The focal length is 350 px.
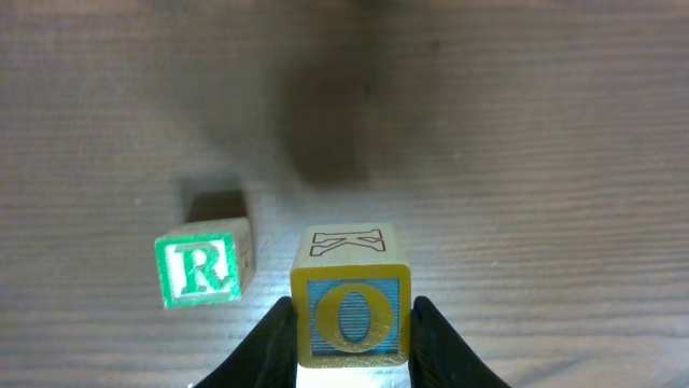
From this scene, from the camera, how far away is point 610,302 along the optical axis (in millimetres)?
184

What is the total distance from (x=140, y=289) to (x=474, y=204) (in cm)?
16.5

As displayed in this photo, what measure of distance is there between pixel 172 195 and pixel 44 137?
0.060 m

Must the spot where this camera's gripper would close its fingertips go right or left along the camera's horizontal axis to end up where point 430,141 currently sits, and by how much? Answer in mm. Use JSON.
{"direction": "right", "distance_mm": 40}

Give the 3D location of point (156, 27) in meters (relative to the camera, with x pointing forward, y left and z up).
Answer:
(0.152, 0.084, 0.073)

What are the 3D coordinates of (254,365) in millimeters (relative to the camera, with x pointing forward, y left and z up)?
(63, 17, -31)

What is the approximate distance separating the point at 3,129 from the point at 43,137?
16 millimetres

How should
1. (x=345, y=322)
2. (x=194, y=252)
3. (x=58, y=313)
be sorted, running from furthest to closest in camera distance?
(x=58, y=313), (x=194, y=252), (x=345, y=322)

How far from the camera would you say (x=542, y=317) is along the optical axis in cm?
18.1

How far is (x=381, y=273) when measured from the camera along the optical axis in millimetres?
83

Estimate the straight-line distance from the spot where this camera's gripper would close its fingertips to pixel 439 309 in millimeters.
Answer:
98

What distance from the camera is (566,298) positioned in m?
0.181

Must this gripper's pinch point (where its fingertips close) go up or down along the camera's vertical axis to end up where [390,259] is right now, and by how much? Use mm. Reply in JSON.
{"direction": "up", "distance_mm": 18}

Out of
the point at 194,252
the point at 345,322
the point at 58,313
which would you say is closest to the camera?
the point at 345,322

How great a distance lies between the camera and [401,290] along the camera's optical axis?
8.3cm

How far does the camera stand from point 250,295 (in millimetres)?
169

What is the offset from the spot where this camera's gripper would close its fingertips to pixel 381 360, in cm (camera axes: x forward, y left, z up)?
(-1.1, -0.9, -0.6)

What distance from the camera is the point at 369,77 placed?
0.161m

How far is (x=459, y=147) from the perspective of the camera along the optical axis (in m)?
0.168

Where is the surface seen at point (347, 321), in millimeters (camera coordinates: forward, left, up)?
(84, 0, -30)

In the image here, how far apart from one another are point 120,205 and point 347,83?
4.66 inches

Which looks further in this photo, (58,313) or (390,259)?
(58,313)

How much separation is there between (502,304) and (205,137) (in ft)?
0.550

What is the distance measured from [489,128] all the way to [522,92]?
2.4 centimetres

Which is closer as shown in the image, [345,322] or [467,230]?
[345,322]

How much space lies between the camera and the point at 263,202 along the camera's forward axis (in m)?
0.164

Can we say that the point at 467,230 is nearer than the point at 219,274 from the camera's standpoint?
No
